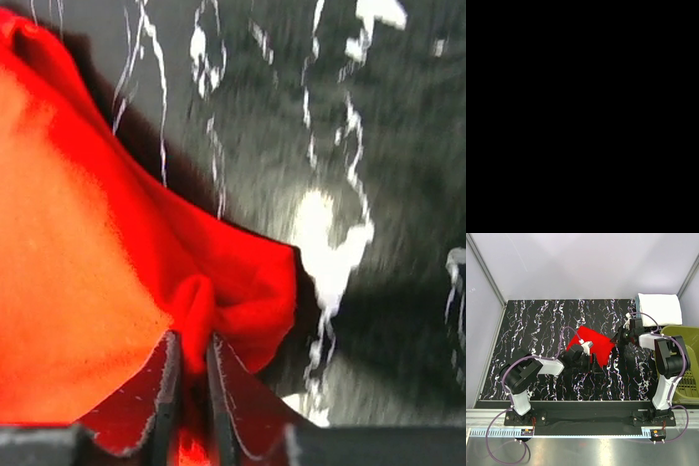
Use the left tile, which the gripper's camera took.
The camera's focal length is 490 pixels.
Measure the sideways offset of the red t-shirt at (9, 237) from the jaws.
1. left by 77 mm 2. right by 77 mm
1
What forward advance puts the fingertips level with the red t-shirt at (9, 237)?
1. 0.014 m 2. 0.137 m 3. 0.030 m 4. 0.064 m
4
